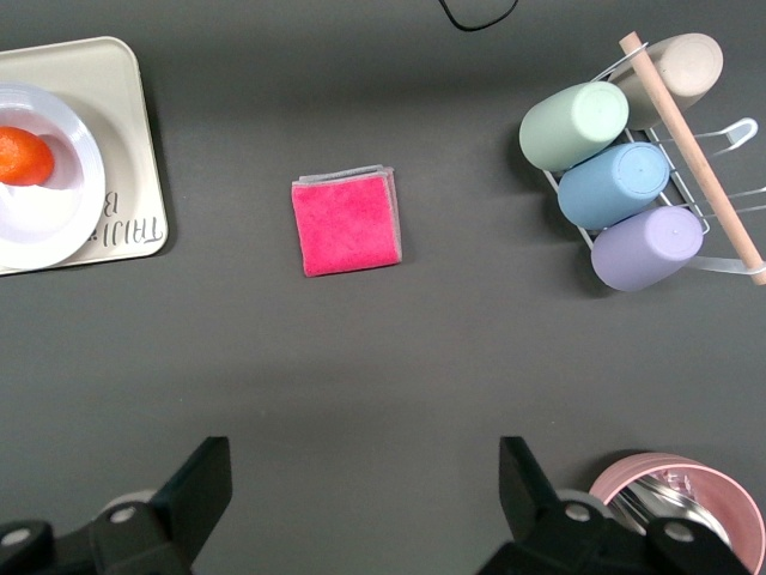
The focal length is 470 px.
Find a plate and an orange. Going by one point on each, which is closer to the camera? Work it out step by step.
Plate: at (46, 222), depth: about 59.9 cm
Orange: at (25, 155), depth: about 53.9 cm
Depths: 53.9 < 59.9
Closer to the camera: orange
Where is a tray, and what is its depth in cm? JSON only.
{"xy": [91, 72], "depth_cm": 56.8}
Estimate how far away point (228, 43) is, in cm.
56.0
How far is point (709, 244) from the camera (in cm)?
56.0
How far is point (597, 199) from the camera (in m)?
0.457
